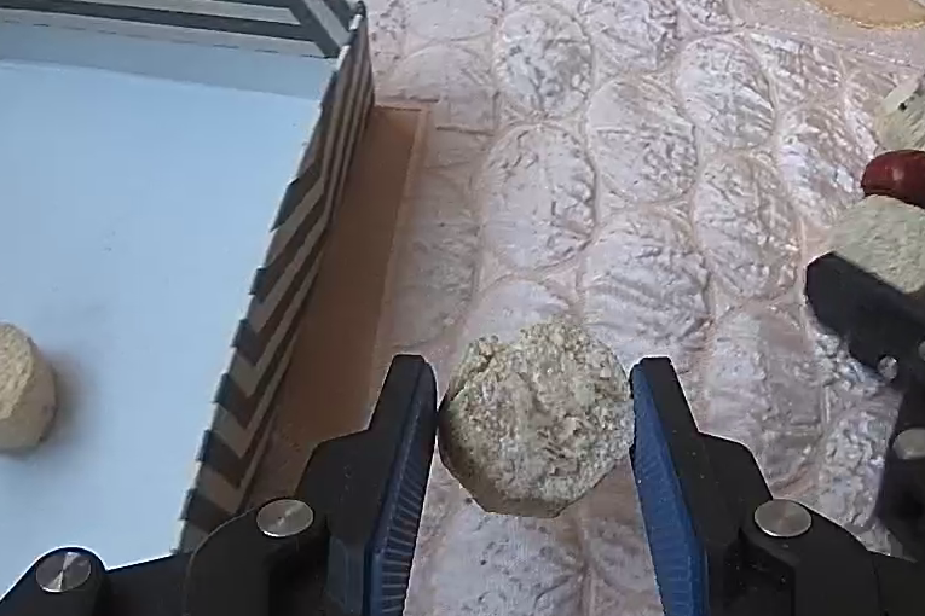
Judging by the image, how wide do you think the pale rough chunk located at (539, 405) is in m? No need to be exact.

0.03 metres.

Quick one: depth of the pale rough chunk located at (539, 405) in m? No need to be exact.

0.11 metres.

